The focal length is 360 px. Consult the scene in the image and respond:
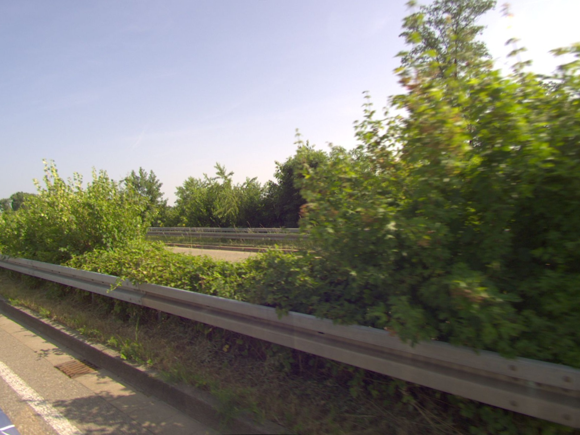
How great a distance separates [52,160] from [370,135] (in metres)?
5.55

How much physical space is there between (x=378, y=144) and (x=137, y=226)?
175 inches

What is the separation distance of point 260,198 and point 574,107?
20.5 m

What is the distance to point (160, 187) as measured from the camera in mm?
35766

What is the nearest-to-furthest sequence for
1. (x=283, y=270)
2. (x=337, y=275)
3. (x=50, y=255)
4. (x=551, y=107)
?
(x=551, y=107)
(x=50, y=255)
(x=337, y=275)
(x=283, y=270)

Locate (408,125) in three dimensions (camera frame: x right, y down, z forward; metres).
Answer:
(0.97, -0.74, 3.06)

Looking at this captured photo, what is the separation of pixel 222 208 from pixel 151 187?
14928 mm

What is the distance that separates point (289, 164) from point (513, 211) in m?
10.5

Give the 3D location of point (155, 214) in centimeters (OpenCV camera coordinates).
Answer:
(-261, -5, 683)

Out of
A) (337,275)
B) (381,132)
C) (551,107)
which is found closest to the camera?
(551,107)

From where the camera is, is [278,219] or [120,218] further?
[278,219]

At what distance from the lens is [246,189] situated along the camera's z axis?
2485cm

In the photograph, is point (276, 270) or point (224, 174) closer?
point (276, 270)

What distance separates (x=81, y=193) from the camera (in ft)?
19.8

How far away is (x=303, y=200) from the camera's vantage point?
19.2 metres

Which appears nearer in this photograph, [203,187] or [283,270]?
[283,270]

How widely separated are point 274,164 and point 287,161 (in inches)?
74.1

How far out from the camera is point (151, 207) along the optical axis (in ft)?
23.2

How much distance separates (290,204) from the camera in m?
19.8

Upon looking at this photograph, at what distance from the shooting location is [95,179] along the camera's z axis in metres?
6.53

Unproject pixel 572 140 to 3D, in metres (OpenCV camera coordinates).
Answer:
(1.53, -0.41, 2.08)

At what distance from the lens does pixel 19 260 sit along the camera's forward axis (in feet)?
23.7

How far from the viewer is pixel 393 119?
339 cm
